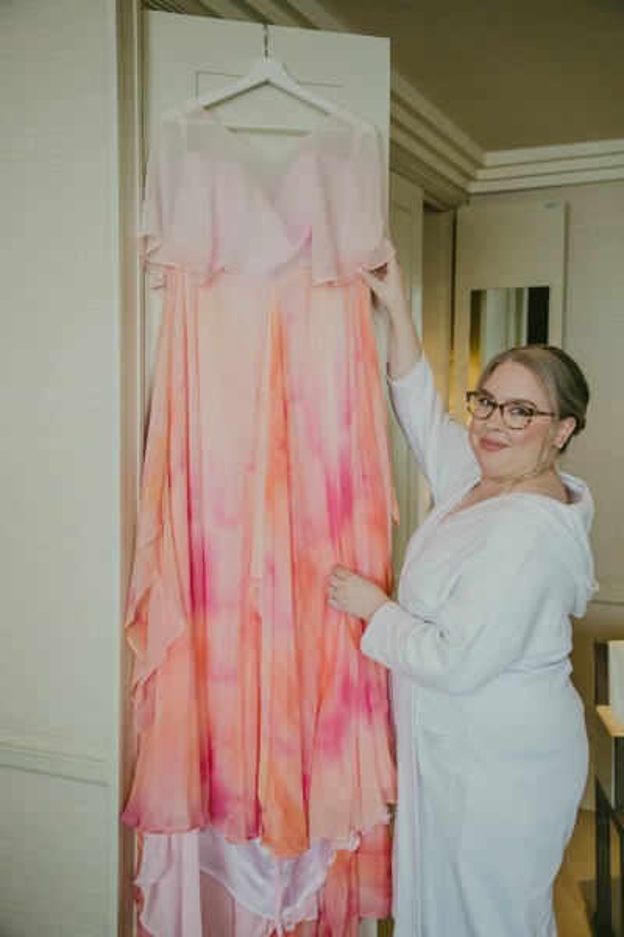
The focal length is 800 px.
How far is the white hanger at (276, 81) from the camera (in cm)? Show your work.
Opposite edges: (195, 100), (339, 107)
Physical span ≈ 27.2 cm
Span in the image = √((339 − 195)² + (107 − 100)²) = 144 px
Depth = focal length × physical span / span in the image = 800 × 27.2 / 144 = 151.1 cm
